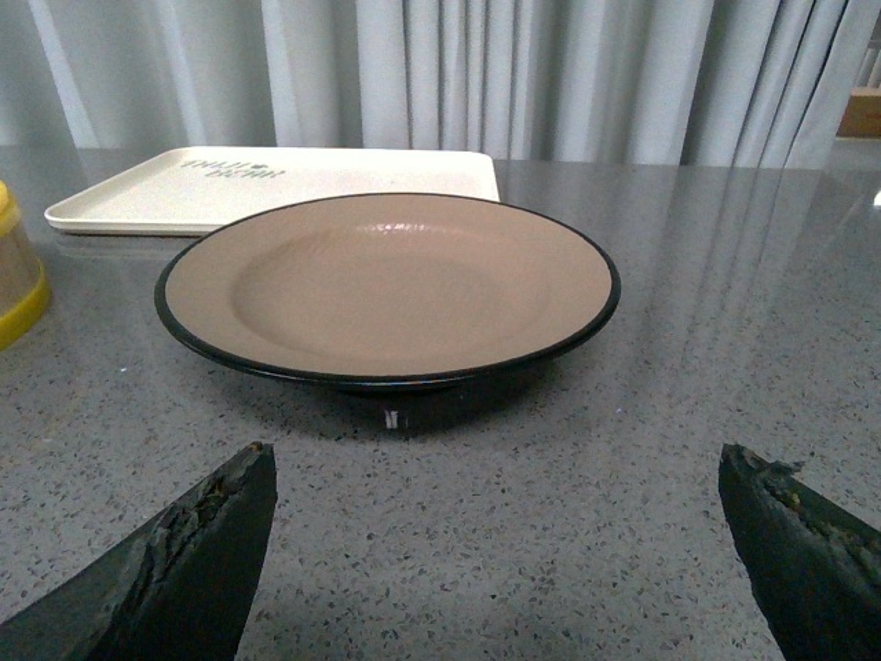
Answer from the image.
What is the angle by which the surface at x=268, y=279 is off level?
36°.

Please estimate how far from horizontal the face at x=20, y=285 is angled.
89°.

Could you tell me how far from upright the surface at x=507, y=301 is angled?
62°.

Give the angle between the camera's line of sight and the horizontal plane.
30°.

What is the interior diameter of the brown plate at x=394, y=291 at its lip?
199 mm.

